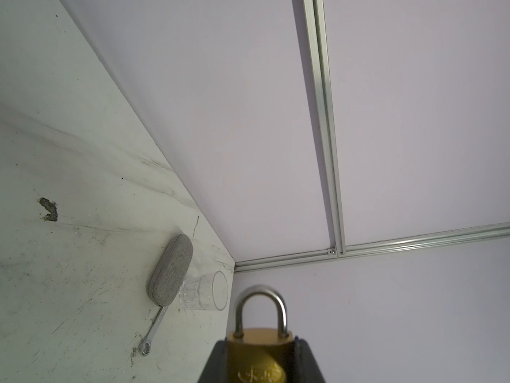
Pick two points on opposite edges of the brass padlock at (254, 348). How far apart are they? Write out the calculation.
Actual span ≈ 2.1 cm
Edge pixels: (227, 348), (293, 348)
Span in pixels = 293 - 227 = 66 px
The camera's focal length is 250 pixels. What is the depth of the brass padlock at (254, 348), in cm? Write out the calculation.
Depth = focal length × actual span / span in pixels = 250 × 2.1 / 66 = 8.0 cm
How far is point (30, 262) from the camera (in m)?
0.299
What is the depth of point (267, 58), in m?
0.463
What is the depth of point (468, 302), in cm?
68.0
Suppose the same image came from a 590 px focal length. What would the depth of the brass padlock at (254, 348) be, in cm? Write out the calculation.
Depth = focal length × actual span / span in pixels = 590 × 2.1 / 66 = 18.8 cm
